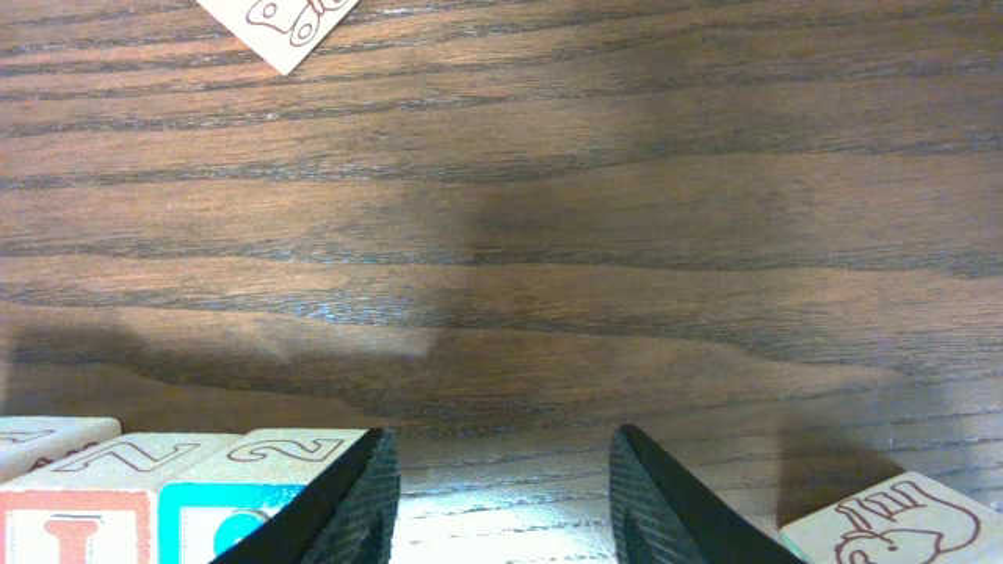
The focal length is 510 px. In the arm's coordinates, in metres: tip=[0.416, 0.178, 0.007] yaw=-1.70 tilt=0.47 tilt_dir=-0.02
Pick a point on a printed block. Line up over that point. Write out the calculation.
Printed block: pixel (228, 494)
Spot straight below the gripper: (500, 441)
Error right in the image ≈ -0.044 m
Error up in the image ≈ -0.003 m
Image right, in the arm's axes = (cos(yaw), sin(yaw)) = (cos(-1.70), sin(-1.70)) = (-0.129, -0.992)
Image up, in the arm's axes = (-sin(yaw), cos(yaw)) = (0.992, -0.129)
Move = error right * image right + error up * image up = -0.044 * (-0.129, -0.992) + (-0.003) * (0.992, -0.129) = (0.003, 0.044) m
New position = tip + move = (0.416, 0.178) + (0.003, 0.044) = (0.419, 0.222) m
Distance to move = sqrt(0.003^2 + 0.044^2) = 0.044 m
Lined up before moving (within 0.02 m)? 0.044 >= 0.02, so no
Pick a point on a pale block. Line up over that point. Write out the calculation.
Pale block: pixel (279, 25)
Spot straight below the gripper: (500, 441)
Error right in the image ≈ -0.049 m
Error up in the image ≈ 0.092 m
Image right, in the arm's axes = (cos(yaw), sin(yaw)) = (cos(-1.70), sin(-1.70)) = (-0.129, -0.992)
Image up, in the arm's axes = (-sin(yaw), cos(yaw)) = (0.992, -0.129)
Move = error right * image right + error up * image up = -0.049 * (-0.129, -0.992) + 0.092 * (0.992, -0.129) = (0.098, 0.037) m
New position = tip + move = (0.416, 0.178) + (0.098, 0.037) = (0.514, 0.215) m
Distance to move = sqrt(0.098^2 + 0.037^2) = 0.105 m
Lined up before moving (within 0.02 m)? 0.105 >= 0.02, so no
